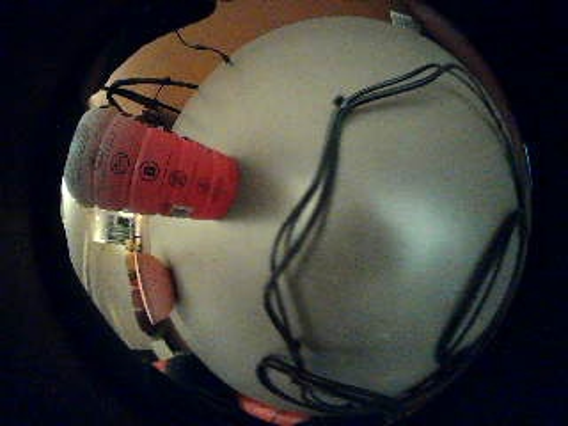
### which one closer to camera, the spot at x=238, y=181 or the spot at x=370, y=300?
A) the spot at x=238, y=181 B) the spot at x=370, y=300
B) the spot at x=370, y=300

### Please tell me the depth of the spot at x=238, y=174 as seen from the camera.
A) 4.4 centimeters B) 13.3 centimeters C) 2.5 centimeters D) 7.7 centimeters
B) 13.3 centimeters

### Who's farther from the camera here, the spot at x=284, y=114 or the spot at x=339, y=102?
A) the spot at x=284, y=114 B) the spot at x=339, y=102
A) the spot at x=284, y=114

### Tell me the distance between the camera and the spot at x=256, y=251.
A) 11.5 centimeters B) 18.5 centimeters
A) 11.5 centimeters

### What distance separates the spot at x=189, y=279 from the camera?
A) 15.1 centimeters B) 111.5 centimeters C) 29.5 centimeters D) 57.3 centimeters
A) 15.1 centimeters

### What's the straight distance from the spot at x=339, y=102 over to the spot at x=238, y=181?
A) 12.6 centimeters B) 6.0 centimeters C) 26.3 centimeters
A) 12.6 centimeters

